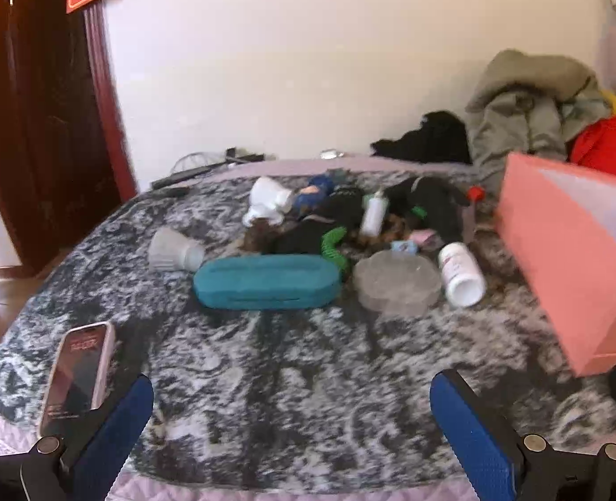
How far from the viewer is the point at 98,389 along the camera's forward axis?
0.669ft

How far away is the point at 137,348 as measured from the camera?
10.33 inches

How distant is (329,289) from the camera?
299 millimetres

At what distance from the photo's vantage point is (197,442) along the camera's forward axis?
17.8cm

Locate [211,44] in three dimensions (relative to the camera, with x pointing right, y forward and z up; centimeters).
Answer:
(-30.2, 75.1, 69.3)

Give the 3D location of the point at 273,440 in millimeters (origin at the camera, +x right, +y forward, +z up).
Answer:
(-24, 182, -141)

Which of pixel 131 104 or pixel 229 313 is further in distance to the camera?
pixel 131 104

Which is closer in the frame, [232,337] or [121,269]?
[232,337]

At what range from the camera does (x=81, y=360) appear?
232 millimetres

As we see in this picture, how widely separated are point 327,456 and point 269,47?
1.003m

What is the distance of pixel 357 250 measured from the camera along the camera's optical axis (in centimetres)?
40.8

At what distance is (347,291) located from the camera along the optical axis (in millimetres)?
324

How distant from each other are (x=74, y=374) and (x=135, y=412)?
250 mm

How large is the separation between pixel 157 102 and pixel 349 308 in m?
1.004

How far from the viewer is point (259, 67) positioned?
79.7cm

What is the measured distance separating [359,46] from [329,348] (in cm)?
89.7

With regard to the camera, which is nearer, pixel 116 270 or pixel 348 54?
pixel 116 270

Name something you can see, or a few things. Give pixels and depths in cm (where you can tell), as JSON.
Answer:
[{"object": "clear plastic cup", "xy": [174, 250]}, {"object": "teal glasses case", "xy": [267, 282]}, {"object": "phone", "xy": [81, 374], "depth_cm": 21.6}, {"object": "bed", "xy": [294, 396], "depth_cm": 21.5}, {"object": "frosted flower-shaped dish", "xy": [398, 283]}, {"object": "small white bottle", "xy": [374, 212], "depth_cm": 42.5}]
